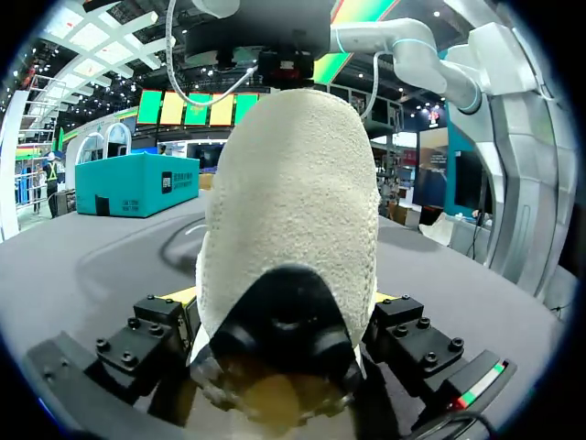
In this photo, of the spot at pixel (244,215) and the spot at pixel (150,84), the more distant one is the spot at pixel (150,84).
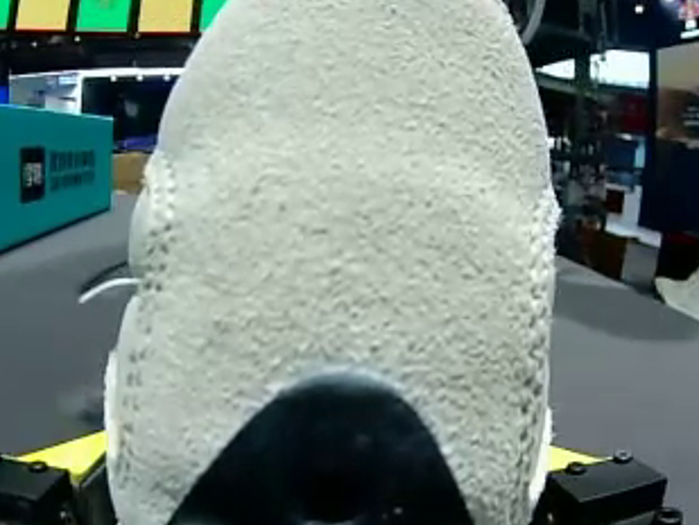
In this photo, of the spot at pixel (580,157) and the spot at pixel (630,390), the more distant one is the spot at pixel (580,157).
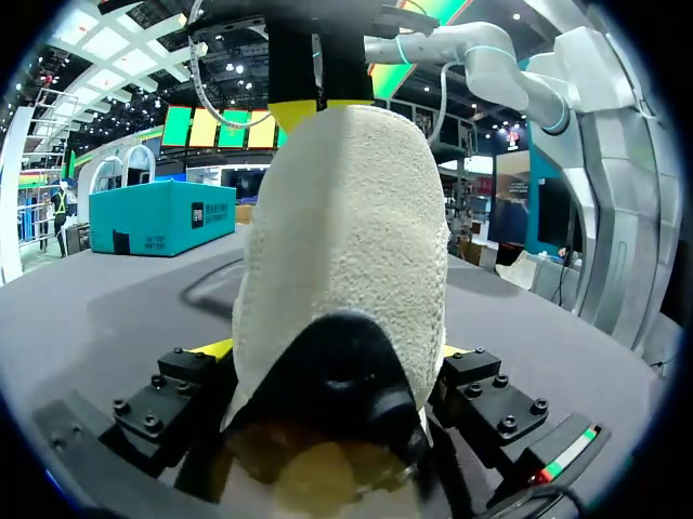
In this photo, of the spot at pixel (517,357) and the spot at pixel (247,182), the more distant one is the spot at pixel (247,182).
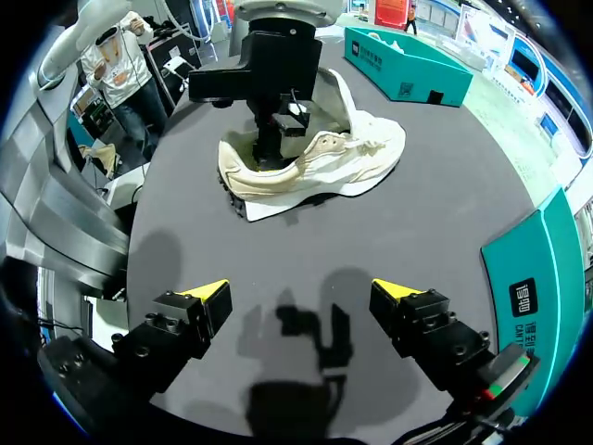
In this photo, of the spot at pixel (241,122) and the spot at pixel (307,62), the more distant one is the spot at pixel (241,122).
